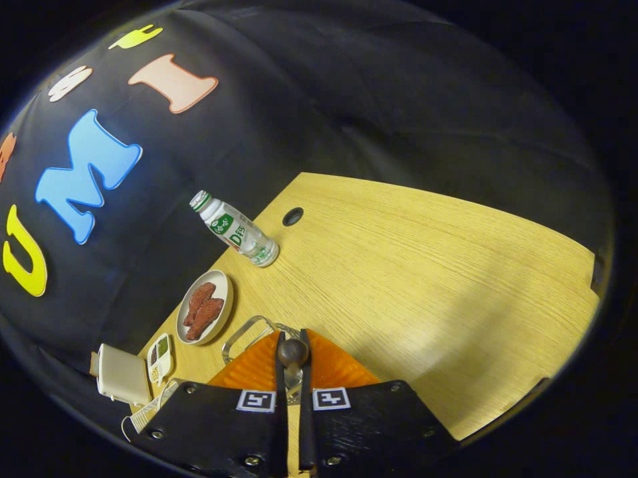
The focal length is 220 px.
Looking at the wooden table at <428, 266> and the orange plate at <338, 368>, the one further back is the wooden table.
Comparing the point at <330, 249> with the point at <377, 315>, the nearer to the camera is the point at <377, 315>.
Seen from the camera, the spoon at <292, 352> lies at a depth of ten centimetres.
